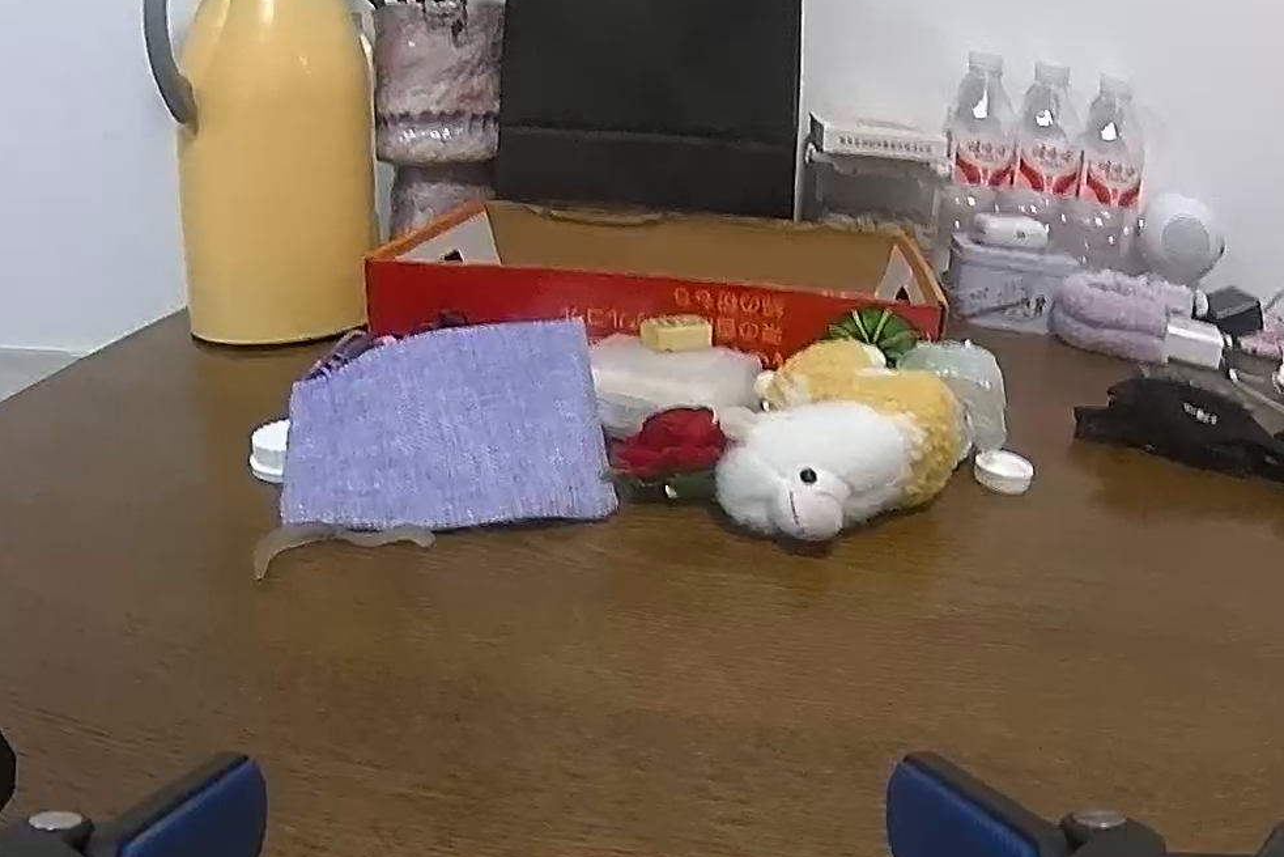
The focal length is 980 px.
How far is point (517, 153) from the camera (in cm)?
78.7
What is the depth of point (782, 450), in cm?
37.8
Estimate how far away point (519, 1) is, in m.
0.728
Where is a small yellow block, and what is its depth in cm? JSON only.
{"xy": [666, 330], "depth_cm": 47.6}
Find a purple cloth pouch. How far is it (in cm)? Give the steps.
Pixel: (455, 424)
Edge pixels: (288, 440), (596, 417)
Apparent size = √((596 − 288)² + (440 − 417)²) = 309 px
Real size ≈ 13.4 cm
Distance = focal length × real size ÷ apparent size = 980 × 13.4 ÷ 309 = 42.5 cm
